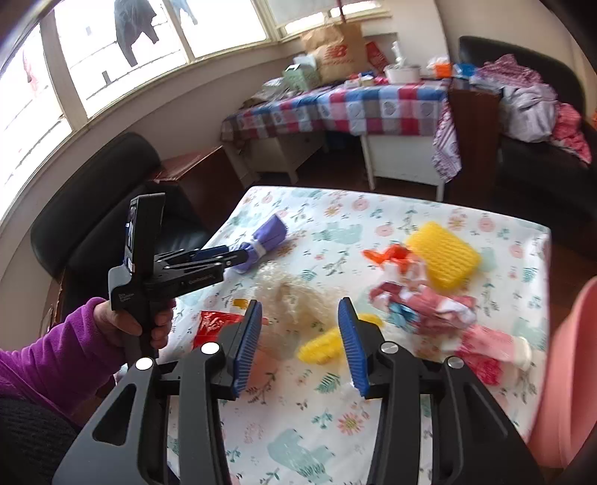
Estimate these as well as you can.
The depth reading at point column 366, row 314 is 21.3 cm.
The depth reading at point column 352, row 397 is 16.4 cm.
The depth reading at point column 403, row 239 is 26.1 cm.
